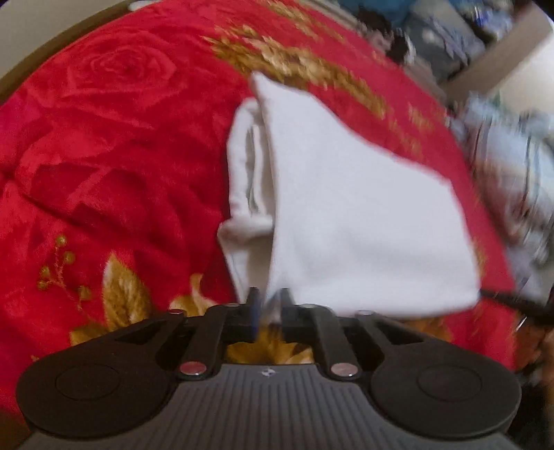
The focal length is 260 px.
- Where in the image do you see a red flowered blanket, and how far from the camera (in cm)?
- (103, 155), 17.9 cm
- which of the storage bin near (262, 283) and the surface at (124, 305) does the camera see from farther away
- storage bin not found
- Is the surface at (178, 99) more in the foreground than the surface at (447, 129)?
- yes
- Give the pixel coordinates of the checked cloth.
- not found
